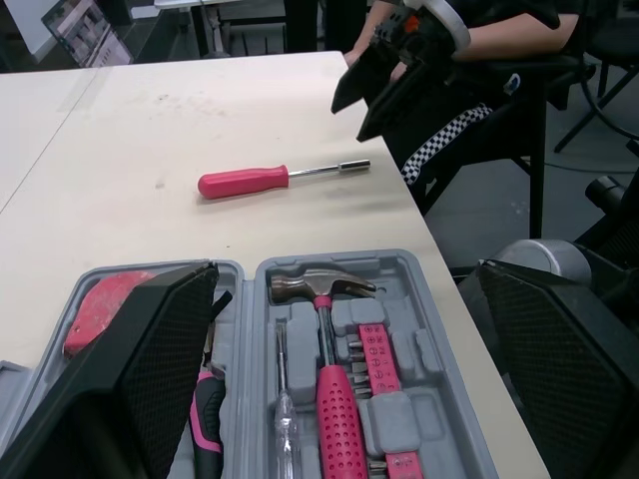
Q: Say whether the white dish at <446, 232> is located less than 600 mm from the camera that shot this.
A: can't see any white dish
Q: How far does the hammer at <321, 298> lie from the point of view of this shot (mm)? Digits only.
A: 268
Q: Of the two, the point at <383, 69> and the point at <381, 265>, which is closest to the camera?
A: point at <381, 265>
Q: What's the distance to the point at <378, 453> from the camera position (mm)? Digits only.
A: 198
